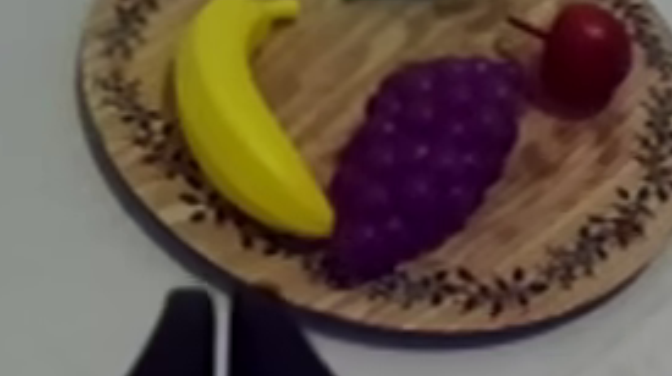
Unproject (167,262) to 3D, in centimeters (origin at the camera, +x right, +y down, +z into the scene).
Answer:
(-7.3, 3.2, 40.4)

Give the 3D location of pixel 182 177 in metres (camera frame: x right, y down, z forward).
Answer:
(-0.069, -0.005, 0.418)

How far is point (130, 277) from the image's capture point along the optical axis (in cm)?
39.7

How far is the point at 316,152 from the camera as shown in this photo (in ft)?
1.479

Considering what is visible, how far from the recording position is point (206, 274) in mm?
402

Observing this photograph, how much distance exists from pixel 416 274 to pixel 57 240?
15.7 centimetres

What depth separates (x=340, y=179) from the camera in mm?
399

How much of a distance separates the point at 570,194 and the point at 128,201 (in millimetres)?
207

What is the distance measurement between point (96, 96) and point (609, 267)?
0.253 metres

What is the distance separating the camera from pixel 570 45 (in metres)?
0.464

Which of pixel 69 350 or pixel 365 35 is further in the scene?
pixel 365 35

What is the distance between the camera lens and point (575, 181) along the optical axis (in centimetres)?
45.1

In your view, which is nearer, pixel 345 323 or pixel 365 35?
pixel 345 323

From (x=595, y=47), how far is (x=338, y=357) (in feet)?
0.665

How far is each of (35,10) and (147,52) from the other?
7.9 centimetres

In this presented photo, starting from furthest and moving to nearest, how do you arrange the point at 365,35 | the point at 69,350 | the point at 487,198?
the point at 365,35 → the point at 487,198 → the point at 69,350

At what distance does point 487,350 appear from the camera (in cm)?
39.5

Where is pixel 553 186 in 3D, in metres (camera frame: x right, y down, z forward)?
(0.105, 0.000, 0.448)

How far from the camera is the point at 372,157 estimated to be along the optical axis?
1.295 ft

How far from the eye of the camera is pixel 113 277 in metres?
0.396

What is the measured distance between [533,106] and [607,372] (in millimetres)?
154

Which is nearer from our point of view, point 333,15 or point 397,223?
point 397,223

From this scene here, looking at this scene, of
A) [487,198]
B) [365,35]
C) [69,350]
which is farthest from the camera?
[365,35]
